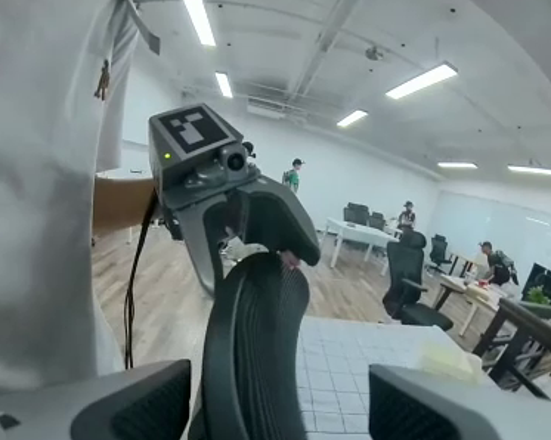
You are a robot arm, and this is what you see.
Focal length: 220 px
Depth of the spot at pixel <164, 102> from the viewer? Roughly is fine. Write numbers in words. Four hundred eighty-five centimetres.
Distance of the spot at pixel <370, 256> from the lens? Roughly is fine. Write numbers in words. Five hundred five centimetres.
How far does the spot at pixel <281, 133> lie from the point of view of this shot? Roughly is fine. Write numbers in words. Five hundred seventy-six centimetres.
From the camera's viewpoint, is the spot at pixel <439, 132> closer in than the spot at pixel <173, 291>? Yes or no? No.
